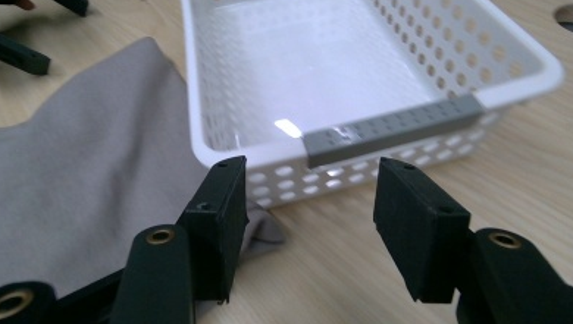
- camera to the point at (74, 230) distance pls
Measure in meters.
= 0.159
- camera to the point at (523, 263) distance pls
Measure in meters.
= 0.060
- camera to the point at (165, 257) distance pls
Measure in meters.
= 0.061
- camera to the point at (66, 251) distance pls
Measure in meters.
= 0.152
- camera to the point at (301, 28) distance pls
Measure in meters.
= 0.301
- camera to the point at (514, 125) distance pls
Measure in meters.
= 0.222
